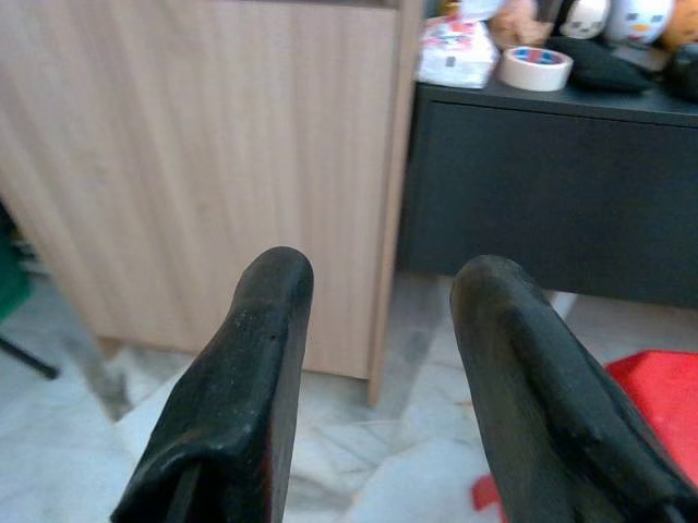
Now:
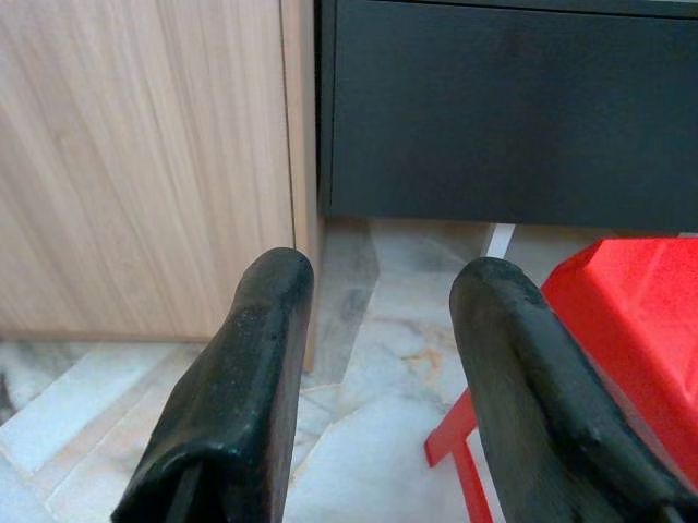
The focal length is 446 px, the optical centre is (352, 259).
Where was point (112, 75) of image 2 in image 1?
[252, 170]
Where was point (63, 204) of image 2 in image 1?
[195, 255]
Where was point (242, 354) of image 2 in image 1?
on the gripper
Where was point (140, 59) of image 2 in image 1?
[275, 161]
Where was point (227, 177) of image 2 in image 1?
[328, 248]
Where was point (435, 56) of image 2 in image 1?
[515, 150]
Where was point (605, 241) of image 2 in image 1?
[651, 354]
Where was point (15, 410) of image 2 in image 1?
[131, 406]
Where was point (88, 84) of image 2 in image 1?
[233, 175]
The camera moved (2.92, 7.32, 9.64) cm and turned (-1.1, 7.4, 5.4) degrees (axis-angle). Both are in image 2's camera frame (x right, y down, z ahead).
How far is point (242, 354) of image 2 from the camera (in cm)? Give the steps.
Same point in image 1: it moves with the camera, so can't triangulate
Depth by eye ~ 6.3 cm
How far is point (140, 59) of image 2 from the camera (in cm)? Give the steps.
Same point in image 1: (275, 161)
Lens distortion: small
Without the rotation = (275, 161) rotated by (1.1, -7.4, -5.4) degrees = (204, 159)
Shift in y = 159 - 59 = 100 px
Pixels from centre = 159 - 259 = -100 px
Depth = (focal length * move down - pixels from centre * move ahead) / shift = (446 * 7.32 - (-100) * 9.64) / 100 = (3264.72 - (-964)) / 100 = 4228.72 / 100 = 42.3 cm
